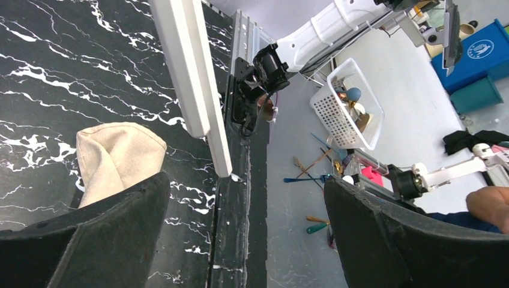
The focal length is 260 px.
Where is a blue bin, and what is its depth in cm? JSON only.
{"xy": [478, 96], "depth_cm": 202.1}
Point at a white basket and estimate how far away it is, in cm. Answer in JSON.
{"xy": [350, 139], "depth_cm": 79.1}
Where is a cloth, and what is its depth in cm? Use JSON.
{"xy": [120, 150], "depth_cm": 34.5}
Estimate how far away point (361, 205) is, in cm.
10.0
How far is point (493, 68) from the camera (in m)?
1.966
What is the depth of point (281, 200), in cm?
58.5
